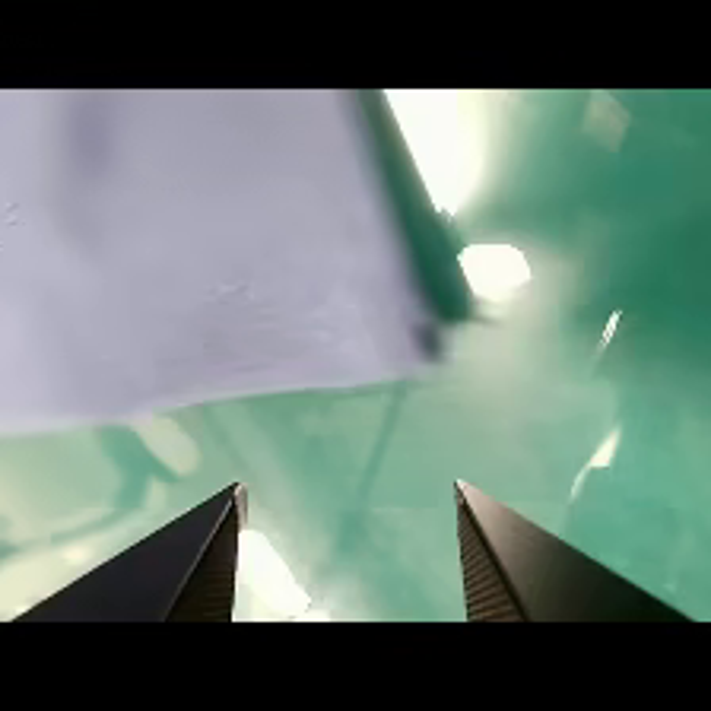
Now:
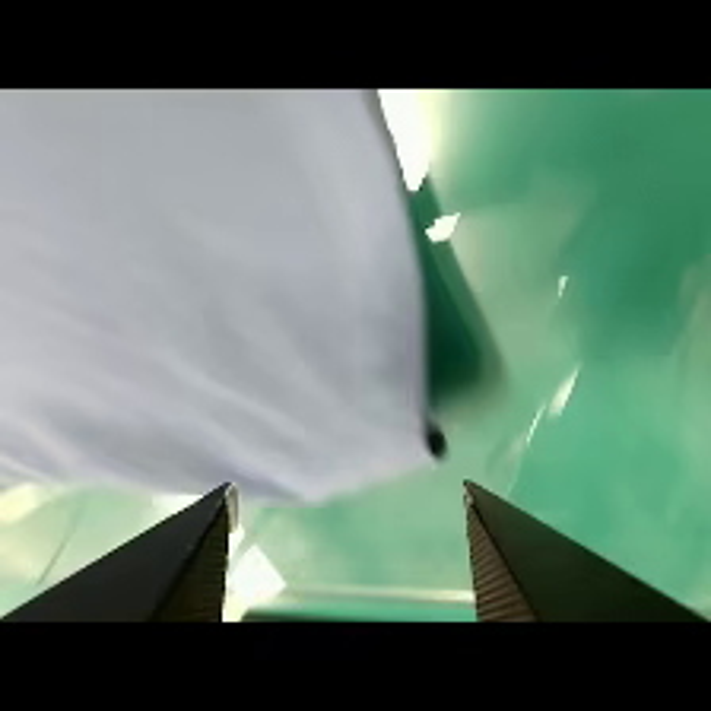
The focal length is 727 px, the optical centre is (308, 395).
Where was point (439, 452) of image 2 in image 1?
moved
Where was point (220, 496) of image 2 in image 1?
on the gripper
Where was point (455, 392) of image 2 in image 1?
moved
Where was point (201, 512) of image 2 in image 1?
on the gripper
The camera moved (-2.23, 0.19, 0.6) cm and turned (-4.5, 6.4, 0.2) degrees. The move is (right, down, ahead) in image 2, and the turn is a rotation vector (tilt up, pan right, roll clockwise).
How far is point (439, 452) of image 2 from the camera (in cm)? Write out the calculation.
Match in image 1: it moved, so can't triangulate
Depth by eye ~ 22.5 cm
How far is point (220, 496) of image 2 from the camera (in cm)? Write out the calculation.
Match in image 1: it moves with the camera, so can't triangulate
Depth by eye ~ 15.8 cm
